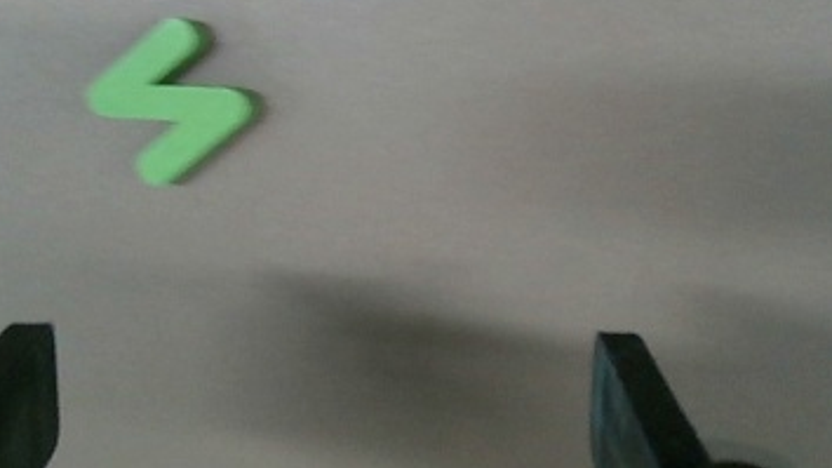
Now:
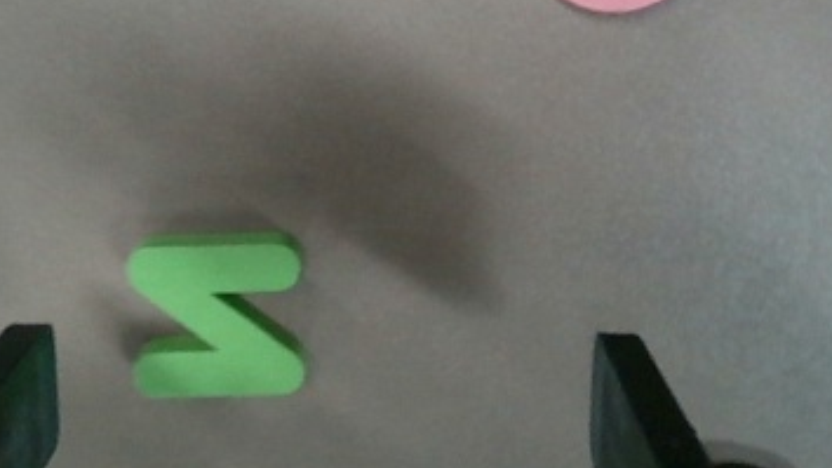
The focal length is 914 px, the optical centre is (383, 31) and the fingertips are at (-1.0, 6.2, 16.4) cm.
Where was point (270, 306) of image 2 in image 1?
[211, 75]
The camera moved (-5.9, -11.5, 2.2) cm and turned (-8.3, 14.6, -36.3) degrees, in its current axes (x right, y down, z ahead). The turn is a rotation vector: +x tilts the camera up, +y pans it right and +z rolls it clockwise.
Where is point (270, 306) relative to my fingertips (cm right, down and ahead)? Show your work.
Match in image 1: (211, 75)
Lens distortion: small
Without the rotation = (211, 75) rotated by (8.3, -14.6, 36.3) degrees = (15, -249)
Shift in y = -249 - 306 = -555 px
Pixels from centre = -249 - 31 = -280 px
Depth = (focal length × move down - pixels from centre × move ahead) / shift = (914 × (-11.5) - (-280) × 2.2) / (-555) = (-10511 - (-616)) / (-555) = -9895 / (-555) = 17.8 cm
Right of the camera = (x - centre x) × depth / focal length = (270 - 383) × 17.8 / 914 = -2.2 cm
Down from the camera = (y - centre y) × depth / focal length = (306 - 31) × 17.8 / 914 = 5.4 cm
Offset = (right, down, depth) - fingertips = (-2.2, 5.4, 17.8) - (-1.0, 6.2, 16.4) = (-1.2, -0.8, 1.4) cm
Between the fingers? maybe
